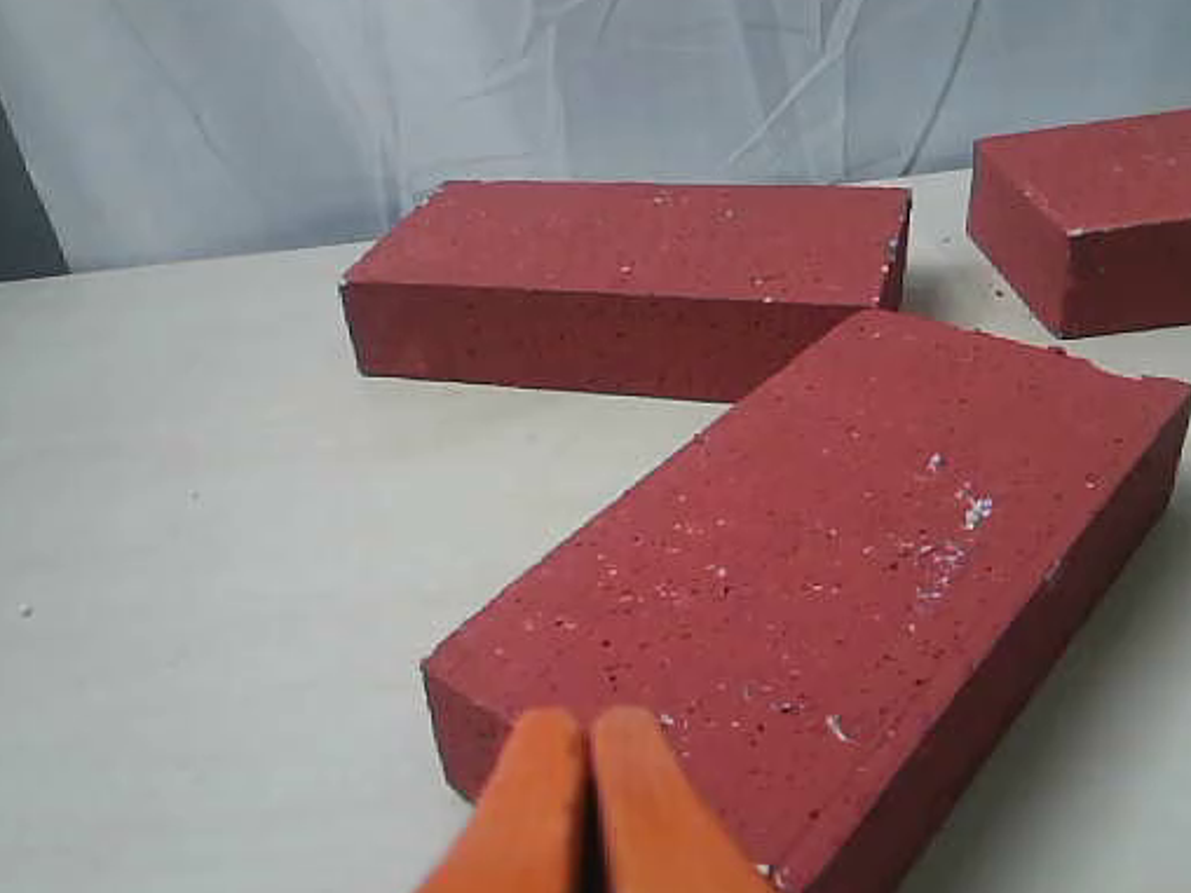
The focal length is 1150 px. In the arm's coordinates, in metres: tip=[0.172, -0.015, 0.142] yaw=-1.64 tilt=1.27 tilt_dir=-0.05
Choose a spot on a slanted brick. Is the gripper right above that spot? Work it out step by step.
Slanted brick: pixel (838, 594)
Spot straight below the gripper: below the picture
Error right in the picture ≈ 0.062 m
Error up in the picture ≈ 0.153 m
Picture right, in the arm's axes = (cos(yaw), sin(yaw)) = (cos(-1.64), sin(-1.64)) = (-0.069, -0.998)
Picture up, in the arm's axes = (-sin(yaw), cos(yaw)) = (0.998, -0.069)
Move = error right · picture right + error up · picture up = 0.062 · (-0.069, -0.998) + 0.153 · (0.998, -0.069) = (0.148, -0.072) m
New position = tip + move = (0.172, -0.015) + (0.148, -0.072) = (0.320, -0.087) m
Length of the move = √(0.148² + (-0.072)²) = 0.165 m
Lined up (within 0.02 m)? 0.165 ≥ 0.02, so no
